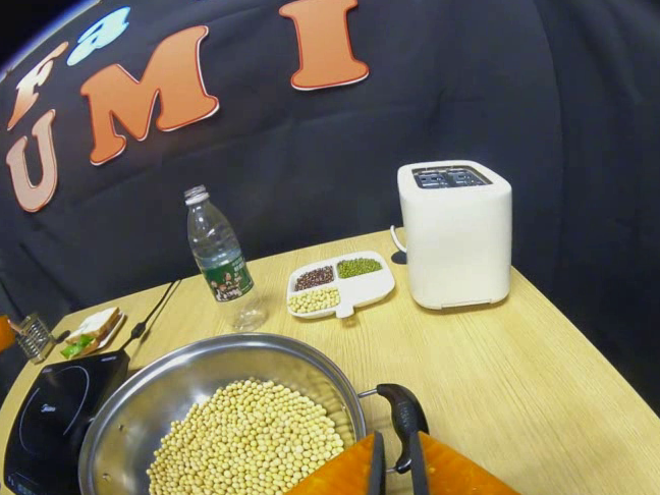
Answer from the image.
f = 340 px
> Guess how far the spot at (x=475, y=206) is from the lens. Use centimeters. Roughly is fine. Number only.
31
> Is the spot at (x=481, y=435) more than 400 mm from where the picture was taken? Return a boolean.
false
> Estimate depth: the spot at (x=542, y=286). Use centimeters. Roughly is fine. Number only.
79
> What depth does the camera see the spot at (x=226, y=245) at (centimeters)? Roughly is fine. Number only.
41
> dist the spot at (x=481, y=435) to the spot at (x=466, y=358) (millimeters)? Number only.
104
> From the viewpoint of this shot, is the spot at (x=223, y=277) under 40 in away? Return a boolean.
true
